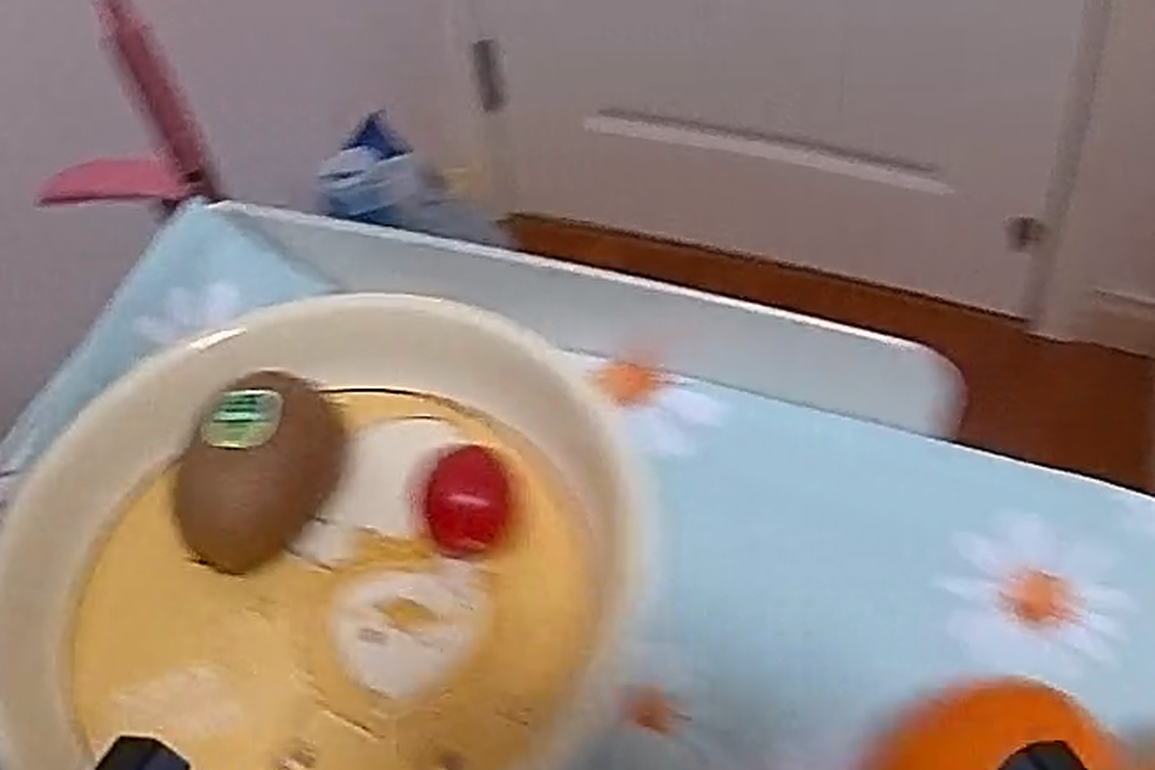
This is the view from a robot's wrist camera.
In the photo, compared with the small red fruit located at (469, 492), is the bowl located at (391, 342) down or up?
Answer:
Up.
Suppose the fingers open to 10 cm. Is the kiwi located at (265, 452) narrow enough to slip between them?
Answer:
Yes.
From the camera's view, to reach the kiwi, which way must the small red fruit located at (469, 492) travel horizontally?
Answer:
Left.
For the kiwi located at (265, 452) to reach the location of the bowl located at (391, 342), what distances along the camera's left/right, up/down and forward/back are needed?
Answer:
Right: 2.8 cm; up: 3.6 cm; forward: 4.6 cm.
